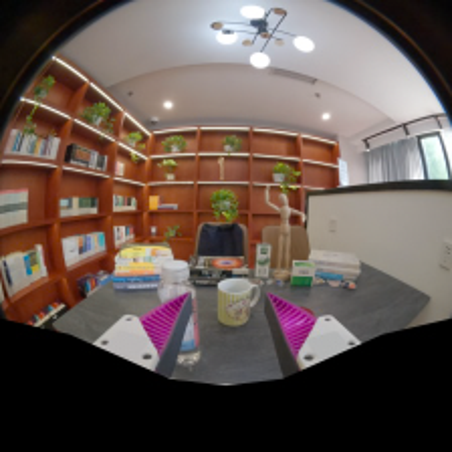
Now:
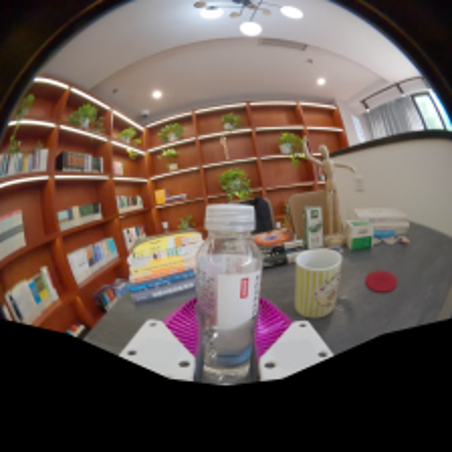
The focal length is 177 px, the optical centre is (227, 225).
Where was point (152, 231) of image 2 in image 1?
[140, 232]
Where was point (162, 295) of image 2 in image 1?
[135, 288]
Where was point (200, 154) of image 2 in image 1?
[197, 170]
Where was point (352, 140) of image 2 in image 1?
[345, 178]
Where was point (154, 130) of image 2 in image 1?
[159, 137]
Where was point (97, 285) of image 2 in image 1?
[83, 272]
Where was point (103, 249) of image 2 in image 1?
[94, 241]
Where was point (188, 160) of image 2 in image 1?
[185, 173]
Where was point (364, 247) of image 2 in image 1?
[303, 284]
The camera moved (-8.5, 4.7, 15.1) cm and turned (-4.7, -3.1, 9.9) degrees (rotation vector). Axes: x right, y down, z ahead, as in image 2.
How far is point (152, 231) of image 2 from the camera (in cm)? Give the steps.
In image 1: (140, 232)
Lens distortion: too large to triangulate
Estimated depth ≈ 266.7 cm
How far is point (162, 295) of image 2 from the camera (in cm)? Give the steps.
In image 1: (135, 288)
Lens distortion: too large to triangulate
Estimated depth ≈ 37.3 cm
